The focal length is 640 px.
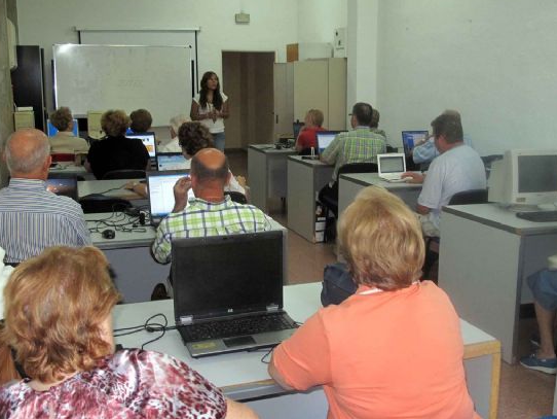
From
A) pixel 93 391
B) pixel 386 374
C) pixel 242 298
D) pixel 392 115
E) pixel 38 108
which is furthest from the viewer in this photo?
pixel 38 108

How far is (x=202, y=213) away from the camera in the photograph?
2700 millimetres

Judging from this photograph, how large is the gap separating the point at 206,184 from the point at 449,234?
192cm

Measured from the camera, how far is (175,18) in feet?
34.3

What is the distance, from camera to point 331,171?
252 inches

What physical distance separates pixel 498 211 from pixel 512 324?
0.74m

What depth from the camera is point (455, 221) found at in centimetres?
398

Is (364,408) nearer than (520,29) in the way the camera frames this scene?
Yes

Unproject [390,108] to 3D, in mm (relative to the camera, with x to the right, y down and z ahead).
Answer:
(1354, -1222, 7759)

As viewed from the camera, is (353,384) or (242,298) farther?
(242,298)

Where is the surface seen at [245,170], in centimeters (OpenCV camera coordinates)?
(-58, -68, 1123)

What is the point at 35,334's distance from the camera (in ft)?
3.76

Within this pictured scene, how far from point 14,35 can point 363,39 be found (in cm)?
488

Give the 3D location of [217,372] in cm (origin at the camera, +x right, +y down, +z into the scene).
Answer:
(-18, 47, 184)

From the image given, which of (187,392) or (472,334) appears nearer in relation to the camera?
(187,392)

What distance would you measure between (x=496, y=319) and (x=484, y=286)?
0.20 metres

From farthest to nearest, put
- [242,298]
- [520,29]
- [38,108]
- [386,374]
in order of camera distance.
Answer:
[38,108] → [520,29] → [242,298] → [386,374]

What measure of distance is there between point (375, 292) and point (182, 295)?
2.36 ft

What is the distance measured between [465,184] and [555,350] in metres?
1.35

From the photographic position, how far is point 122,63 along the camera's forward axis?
10.2 meters

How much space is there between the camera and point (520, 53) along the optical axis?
17.8ft

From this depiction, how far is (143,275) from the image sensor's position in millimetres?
3914

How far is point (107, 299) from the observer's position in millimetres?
1203
